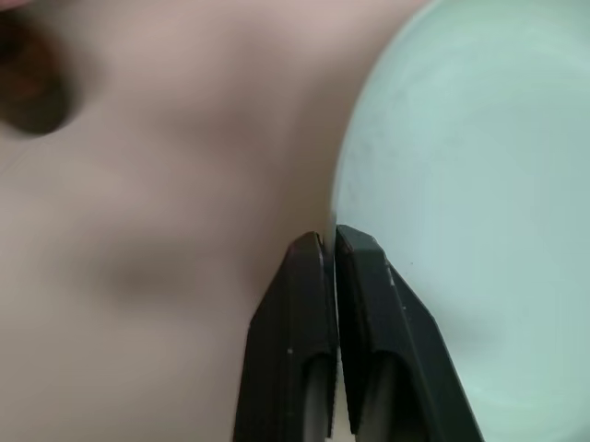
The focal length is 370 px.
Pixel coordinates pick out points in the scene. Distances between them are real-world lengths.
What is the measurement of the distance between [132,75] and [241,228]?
2.29 inches

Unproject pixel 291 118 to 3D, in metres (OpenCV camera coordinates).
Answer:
(0.000, -0.035, 0.122)

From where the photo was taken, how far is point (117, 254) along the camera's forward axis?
0.098 m

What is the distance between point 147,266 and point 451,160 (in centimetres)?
10.1

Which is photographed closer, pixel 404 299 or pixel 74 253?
pixel 404 299

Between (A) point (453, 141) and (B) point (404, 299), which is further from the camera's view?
(A) point (453, 141)

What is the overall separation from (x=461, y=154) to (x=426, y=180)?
18mm

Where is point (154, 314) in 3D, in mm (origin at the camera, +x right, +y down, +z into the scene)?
(-36, 25, 96)

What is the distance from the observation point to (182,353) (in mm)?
93

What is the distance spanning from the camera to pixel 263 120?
12.0 centimetres

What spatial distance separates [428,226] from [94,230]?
0.099m

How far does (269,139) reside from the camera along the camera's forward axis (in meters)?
0.119

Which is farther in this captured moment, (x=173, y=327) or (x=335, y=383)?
(x=173, y=327)

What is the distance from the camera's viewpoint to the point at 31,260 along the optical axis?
93 mm

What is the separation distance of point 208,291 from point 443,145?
8.8 centimetres

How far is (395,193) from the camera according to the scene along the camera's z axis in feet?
0.370

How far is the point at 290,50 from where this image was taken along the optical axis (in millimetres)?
127

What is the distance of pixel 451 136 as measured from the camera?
121 mm

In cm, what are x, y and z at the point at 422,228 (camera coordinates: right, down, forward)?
(4.2, 0.2, 11.5)

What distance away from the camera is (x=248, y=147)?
0.384 feet
